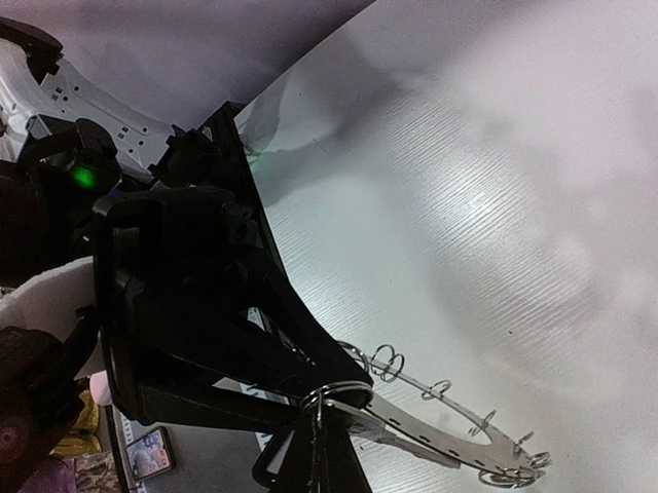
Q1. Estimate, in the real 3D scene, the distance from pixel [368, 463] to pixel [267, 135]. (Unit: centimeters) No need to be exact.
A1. 50 cm

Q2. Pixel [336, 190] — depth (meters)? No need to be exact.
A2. 0.45 m

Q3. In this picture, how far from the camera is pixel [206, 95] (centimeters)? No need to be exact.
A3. 64 cm

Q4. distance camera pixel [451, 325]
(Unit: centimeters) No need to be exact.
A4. 32 cm

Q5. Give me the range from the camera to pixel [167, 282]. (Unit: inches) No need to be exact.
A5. 5 in

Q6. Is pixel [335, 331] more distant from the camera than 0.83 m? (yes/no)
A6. No

